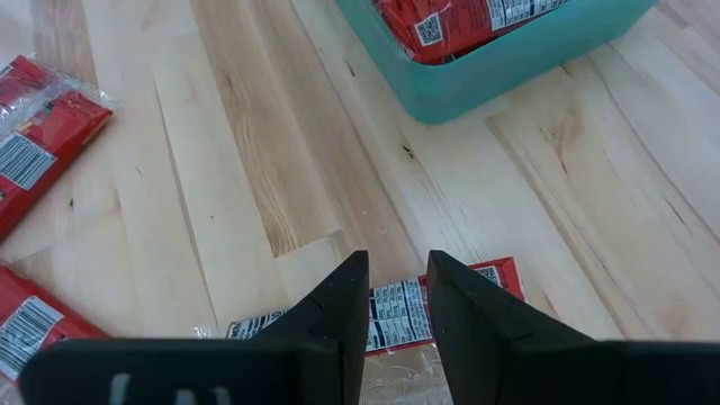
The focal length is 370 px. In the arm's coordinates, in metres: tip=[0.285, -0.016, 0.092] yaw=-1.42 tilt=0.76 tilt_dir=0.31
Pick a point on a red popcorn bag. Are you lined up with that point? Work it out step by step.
Red popcorn bag: pixel (56, 111)
Spot straight below the gripper: (412, 304)
Offset right in the picture ≈ -0.248 m
Offset up in the picture ≈ 0.138 m
Picture right, in the arm's axes = (cos(yaw), sin(yaw)) = (cos(-1.42), sin(-1.42)) = (0.150, -0.989)
Picture up, in the arm's axes = (-sin(yaw), cos(yaw)) = (0.989, 0.150)
Move = offset right × picture right + offset up × picture up = -0.248 × (0.150, -0.989) + 0.138 × (0.989, 0.150) = (0.099, 0.266) m
New position = tip + move = (0.285, -0.016) + (0.099, 0.266) = (0.384, 0.250) m
Length of the move = √(0.099² + 0.266²) = 0.284 m
Lined up (within 0.02 m)? 0.284 ≥ 0.02, so no
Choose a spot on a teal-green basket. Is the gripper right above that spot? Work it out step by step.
Teal-green basket: pixel (441, 90)
Spot straight below the gripper: (412, 304)
Offset right in the picture ≈ 0.021 m
Offset up in the picture ≈ 0.106 m
Picture right, in the arm's axes = (cos(yaw), sin(yaw)) = (cos(-1.42), sin(-1.42)) = (0.150, -0.989)
Picture up, in the arm's axes = (-sin(yaw), cos(yaw)) = (0.989, 0.150)
Move = offset right × picture right + offset up × picture up = 0.021 × (0.150, -0.989) + 0.106 × (0.989, 0.150) = (0.108, -0.005) m
New position = tip + move = (0.285, -0.016) + (0.108, -0.005) = (0.393, -0.021) m
Length of the move = √(0.108² + (-0.005)²) = 0.108 m
Lined up (within 0.02 m)? 0.108 ≥ 0.02, so no
